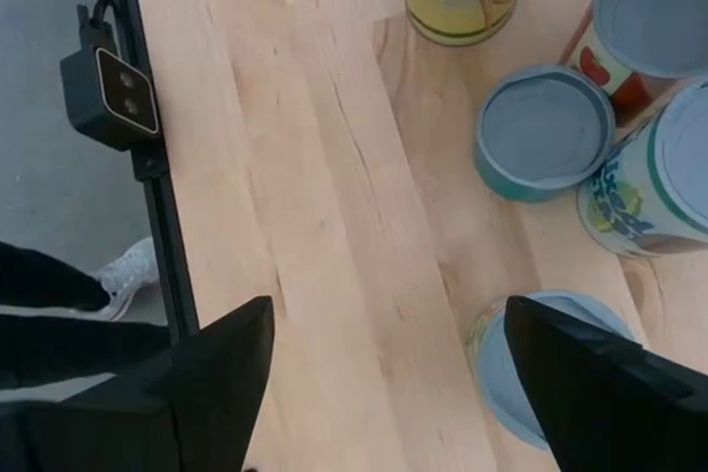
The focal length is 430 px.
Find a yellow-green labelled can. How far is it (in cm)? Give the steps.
Position in the image: (456, 21)
Edge pixels: (412, 22), (504, 22)
Span in the image = 504 - 412 = 92 px
Actual span ≈ 5.4 cm
Depth = focal length * actual span / span in the image = 430 * 5.4 / 92 = 25.2 cm
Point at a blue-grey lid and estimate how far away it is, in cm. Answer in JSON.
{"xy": [671, 38], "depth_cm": 18.8}
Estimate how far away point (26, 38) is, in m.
1.32
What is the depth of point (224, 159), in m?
0.27
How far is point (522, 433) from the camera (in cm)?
17.1
